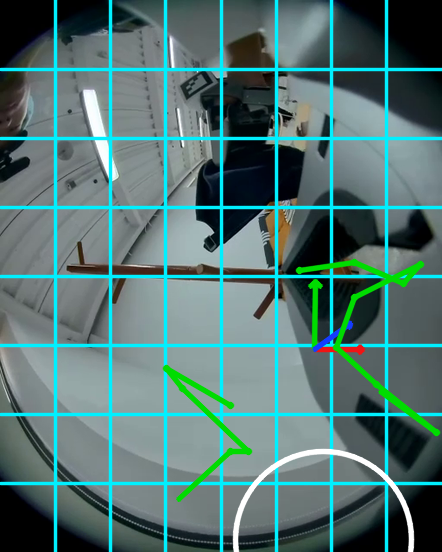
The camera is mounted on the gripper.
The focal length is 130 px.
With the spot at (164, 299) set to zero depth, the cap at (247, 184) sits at -106 centimeters.
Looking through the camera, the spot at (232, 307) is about 121 centimeters away.
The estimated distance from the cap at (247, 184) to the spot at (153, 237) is 196 centimeters.
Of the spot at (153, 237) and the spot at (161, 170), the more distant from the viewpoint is the spot at (161, 170).
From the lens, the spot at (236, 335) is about 107 centimeters away.
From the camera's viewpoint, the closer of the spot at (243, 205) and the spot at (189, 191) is the spot at (243, 205).
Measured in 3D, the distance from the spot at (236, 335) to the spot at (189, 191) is 308 centimeters.
